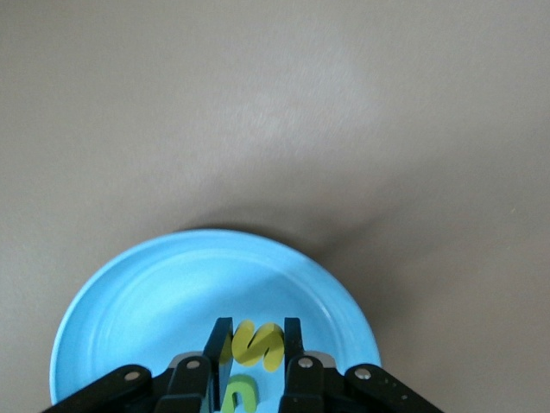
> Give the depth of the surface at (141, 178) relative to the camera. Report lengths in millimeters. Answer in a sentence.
In this image, the depth of the surface at (141, 178) is roughly 209 mm.
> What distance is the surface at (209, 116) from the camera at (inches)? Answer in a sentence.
Seen from the camera, the surface at (209, 116) lies at a depth of 8.0 in.
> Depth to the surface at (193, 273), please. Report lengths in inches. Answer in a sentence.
From the lens, the surface at (193, 273) is about 8.1 in away.
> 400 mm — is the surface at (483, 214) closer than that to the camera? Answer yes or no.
Yes.
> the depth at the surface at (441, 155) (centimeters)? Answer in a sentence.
From the lens, the surface at (441, 155) is about 20.3 cm away.
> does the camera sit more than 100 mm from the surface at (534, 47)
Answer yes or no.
Yes.
